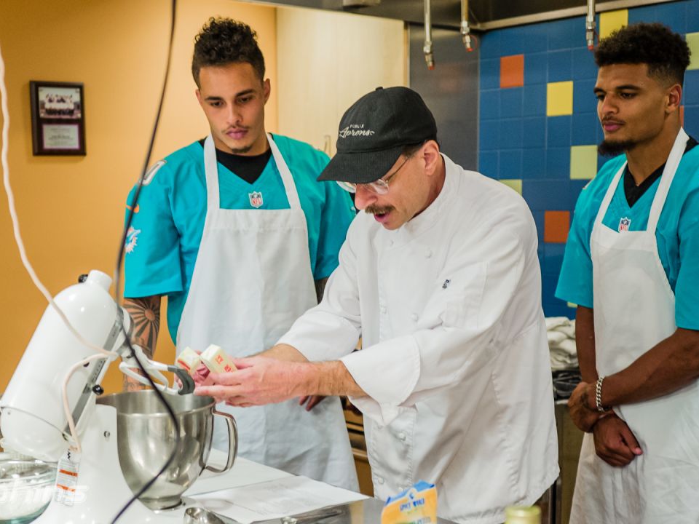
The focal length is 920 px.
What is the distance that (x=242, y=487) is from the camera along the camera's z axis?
1.68 metres

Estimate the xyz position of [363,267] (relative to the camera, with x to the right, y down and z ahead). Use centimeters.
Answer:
(3, 1, 206)

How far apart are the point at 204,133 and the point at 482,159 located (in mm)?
1501

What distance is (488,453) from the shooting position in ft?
6.11

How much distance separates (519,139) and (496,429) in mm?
1972

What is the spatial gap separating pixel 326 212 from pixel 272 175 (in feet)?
0.58

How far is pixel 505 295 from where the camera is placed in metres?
1.78

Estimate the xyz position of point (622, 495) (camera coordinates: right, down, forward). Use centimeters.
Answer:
(70, 60, 234)

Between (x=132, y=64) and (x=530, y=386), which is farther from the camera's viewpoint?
(x=132, y=64)

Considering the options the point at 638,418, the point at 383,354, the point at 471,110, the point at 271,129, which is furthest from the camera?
the point at 271,129

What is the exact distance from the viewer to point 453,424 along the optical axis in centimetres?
186

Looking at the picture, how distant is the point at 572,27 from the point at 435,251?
1826mm

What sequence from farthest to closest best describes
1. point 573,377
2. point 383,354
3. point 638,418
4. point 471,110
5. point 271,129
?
point 271,129, point 471,110, point 573,377, point 638,418, point 383,354

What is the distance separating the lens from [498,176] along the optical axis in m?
3.72

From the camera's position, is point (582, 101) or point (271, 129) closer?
point (582, 101)

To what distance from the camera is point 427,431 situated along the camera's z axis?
1.86 metres

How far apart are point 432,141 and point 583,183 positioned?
66.9 inches

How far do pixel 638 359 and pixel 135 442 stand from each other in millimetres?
1294

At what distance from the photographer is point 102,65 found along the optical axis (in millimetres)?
4240

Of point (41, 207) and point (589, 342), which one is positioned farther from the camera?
point (41, 207)

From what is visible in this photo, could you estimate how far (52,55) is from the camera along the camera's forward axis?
4084 mm

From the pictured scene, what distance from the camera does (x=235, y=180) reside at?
2338 millimetres

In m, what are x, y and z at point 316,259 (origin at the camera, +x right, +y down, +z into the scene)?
(-0.09, -0.01, 2.45)
